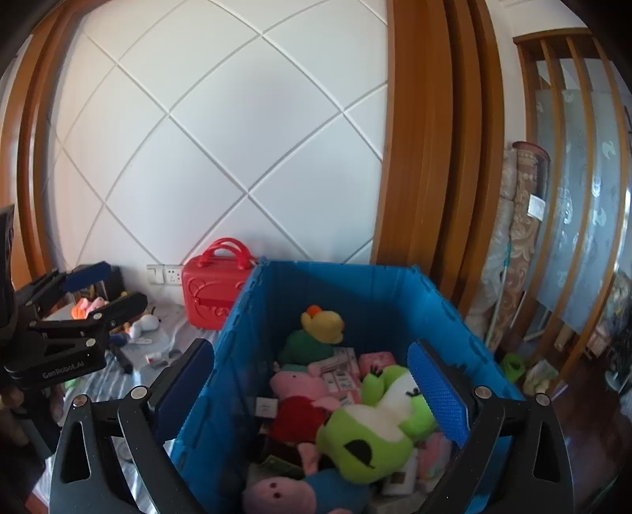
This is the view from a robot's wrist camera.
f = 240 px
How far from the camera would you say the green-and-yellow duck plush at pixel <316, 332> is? Around 57.9 centimetres.
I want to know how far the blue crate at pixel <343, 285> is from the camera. Its depth is about 61.8 centimetres.
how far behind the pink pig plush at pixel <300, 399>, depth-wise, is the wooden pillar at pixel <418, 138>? 23.7 centimetres behind.
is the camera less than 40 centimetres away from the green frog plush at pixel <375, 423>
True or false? true
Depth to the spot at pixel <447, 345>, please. Around 38.3 centimetres.
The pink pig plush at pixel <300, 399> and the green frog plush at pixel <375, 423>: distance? Approximately 18.0 centimetres.
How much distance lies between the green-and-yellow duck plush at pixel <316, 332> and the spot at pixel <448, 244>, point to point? roughly 54.5 centimetres
